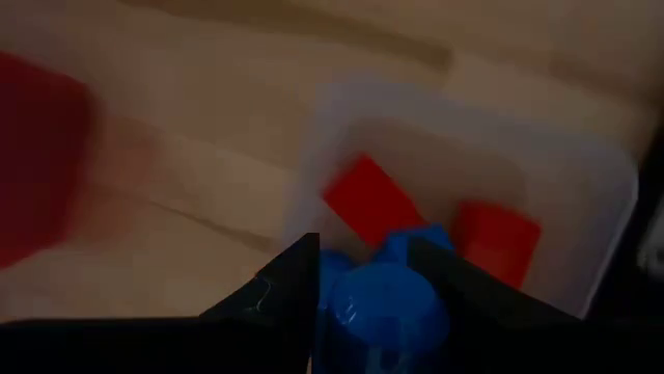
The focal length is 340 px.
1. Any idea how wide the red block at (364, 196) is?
Probably around 1.5 inches.
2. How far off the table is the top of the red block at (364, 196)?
Its top is 1.6 inches up.
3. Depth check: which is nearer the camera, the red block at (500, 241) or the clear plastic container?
The red block sits closer.
